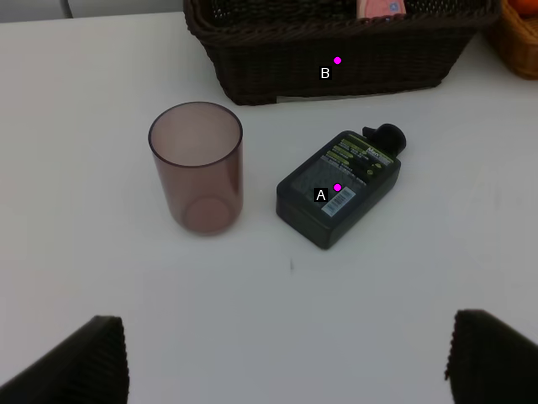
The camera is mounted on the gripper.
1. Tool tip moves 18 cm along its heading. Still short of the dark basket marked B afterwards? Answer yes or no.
yes
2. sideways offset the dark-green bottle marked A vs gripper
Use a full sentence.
Centering the tool tip on the dark-green bottle marked A calls for a sideways translation of 5.4 cm right.
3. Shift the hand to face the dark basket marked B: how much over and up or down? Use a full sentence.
Getting the TCP in line with the dark basket marked B takes 6.1 cm right and 0.9 cm up.
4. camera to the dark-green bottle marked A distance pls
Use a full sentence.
The dark-green bottle marked A has a depth from the camera of 43.2 cm.
